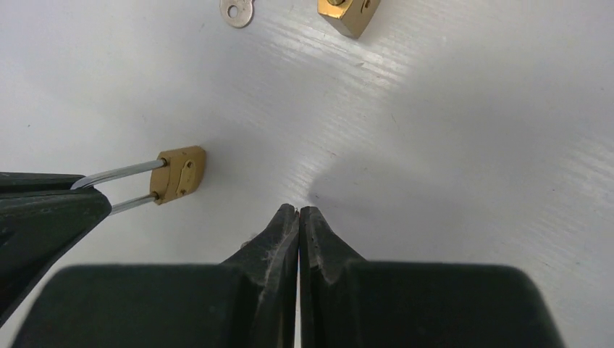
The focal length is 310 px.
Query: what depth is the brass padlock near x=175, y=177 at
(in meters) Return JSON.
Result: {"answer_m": 0.159}
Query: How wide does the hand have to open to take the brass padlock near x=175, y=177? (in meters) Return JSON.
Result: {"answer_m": 0.029}
